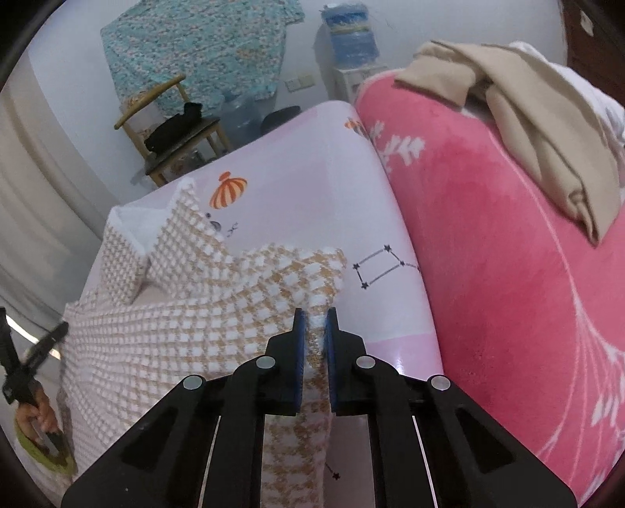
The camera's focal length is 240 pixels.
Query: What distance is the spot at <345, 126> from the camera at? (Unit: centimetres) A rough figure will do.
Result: 27 centimetres from the camera.
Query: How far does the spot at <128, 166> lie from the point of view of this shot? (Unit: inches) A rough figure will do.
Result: About 46 inches from the camera.
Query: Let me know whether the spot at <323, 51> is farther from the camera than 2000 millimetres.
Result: Nope
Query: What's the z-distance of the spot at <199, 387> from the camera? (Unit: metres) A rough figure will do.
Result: The depth is 0.06 metres.
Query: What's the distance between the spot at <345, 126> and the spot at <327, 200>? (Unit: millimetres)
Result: Looks like 134 millimetres.
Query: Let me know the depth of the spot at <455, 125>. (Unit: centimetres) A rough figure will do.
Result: 18 centimetres from the camera.
